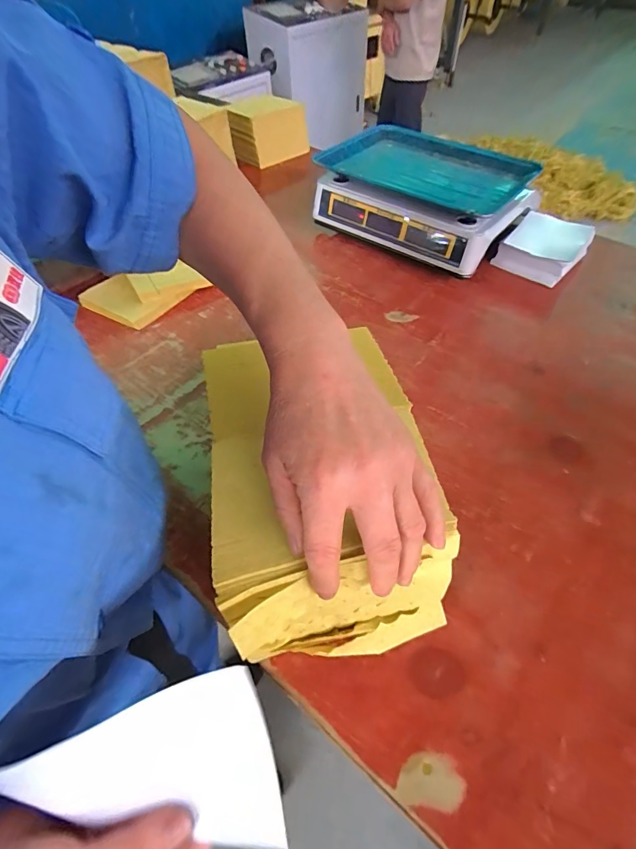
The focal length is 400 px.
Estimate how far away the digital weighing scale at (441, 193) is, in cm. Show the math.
Edge pixels: (317, 153), (534, 210)
Real span ≈ 41.9 cm
Span in the image = √((534 − 317)² + (210 − 153)²) = 224 px
Distance = focal length × real span ÷ span in the image = 400 × 41.9 ÷ 224 = 74.8 cm
